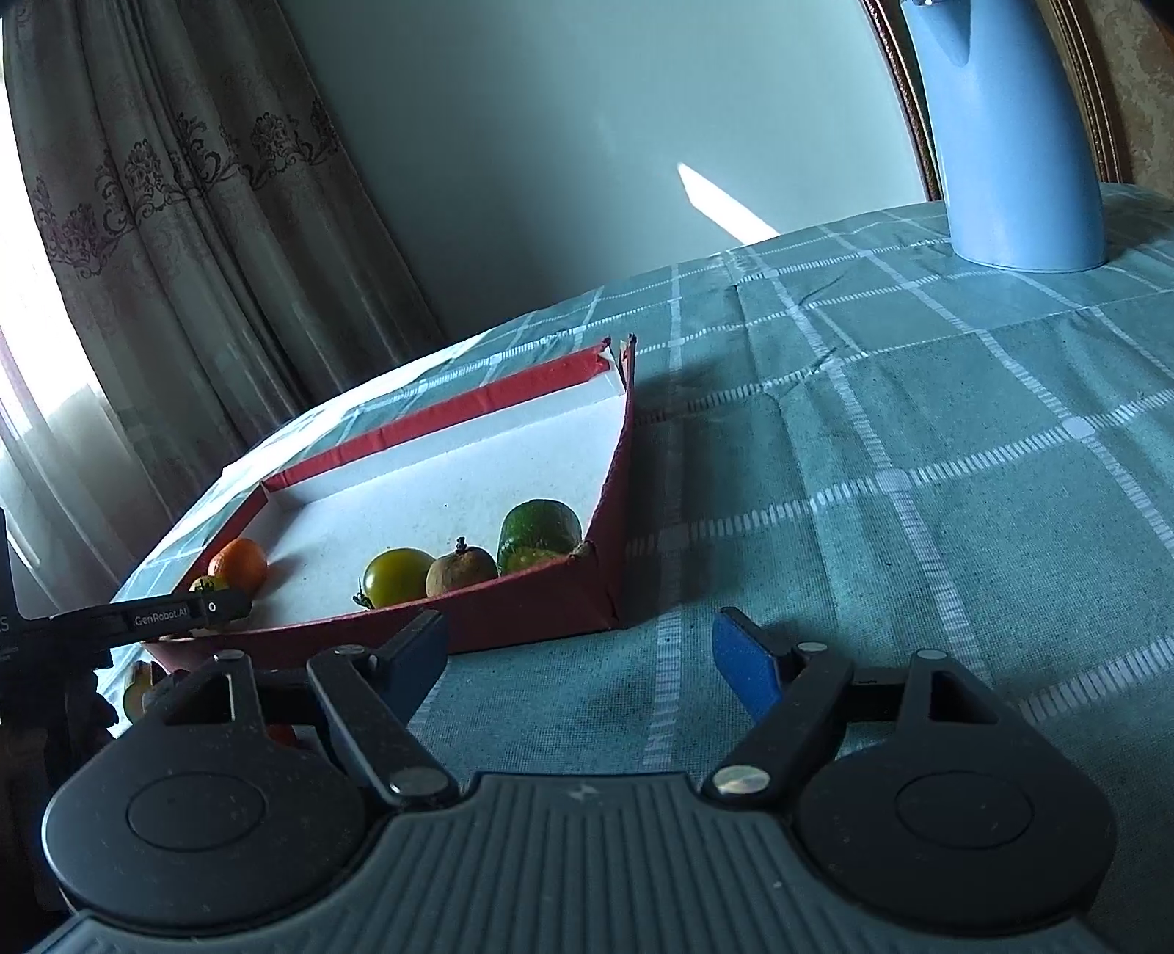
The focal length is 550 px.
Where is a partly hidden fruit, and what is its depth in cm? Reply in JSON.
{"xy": [462, 568], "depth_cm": 20.7}
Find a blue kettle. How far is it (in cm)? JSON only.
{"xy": [992, 203], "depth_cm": 27.2}
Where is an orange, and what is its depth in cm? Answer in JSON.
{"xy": [242, 564], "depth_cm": 30.6}
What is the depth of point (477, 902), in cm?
3.9
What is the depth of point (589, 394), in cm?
33.3
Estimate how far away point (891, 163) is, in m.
0.732
